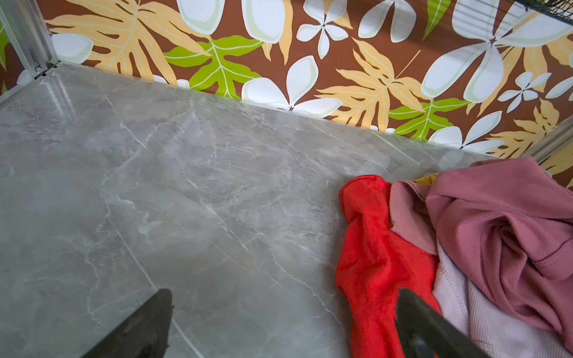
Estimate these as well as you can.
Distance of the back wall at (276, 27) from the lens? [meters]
Close to 0.410 meters.
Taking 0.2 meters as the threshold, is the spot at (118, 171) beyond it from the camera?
yes
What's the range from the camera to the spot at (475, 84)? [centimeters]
51.5 centimeters.
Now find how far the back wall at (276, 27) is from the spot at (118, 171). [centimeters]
Straight line: 34.1 centimeters.
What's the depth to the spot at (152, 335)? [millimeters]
81 millimeters, roughly.
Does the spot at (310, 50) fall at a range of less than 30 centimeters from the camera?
no
